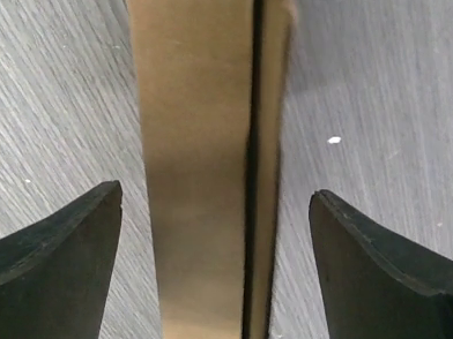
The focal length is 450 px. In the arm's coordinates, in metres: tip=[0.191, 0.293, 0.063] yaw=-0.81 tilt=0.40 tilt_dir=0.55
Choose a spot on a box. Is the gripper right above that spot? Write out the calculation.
Box: at (212, 10)
Spot straight below the gripper: (214, 194)
Error right in the image ~ -0.004 m
Error up in the image ~ 0.069 m
Image right, in the arm's axes = (cos(yaw), sin(yaw)) = (cos(-0.81), sin(-0.81)) = (0.689, -0.724)
Image up, in the arm's axes = (-sin(yaw), cos(yaw)) = (0.724, 0.689)
Move = error right * image right + error up * image up = -0.004 * (0.689, -0.724) + 0.069 * (0.724, 0.689) = (0.047, 0.050) m
Goal = tip + move = (0.191, 0.293) + (0.047, 0.050) = (0.238, 0.343) m
Length of the move = sqrt(0.047**2 + 0.050**2) = 0.069 m
Lined up (within 0.02 m)? 0.069 >= 0.02, so no
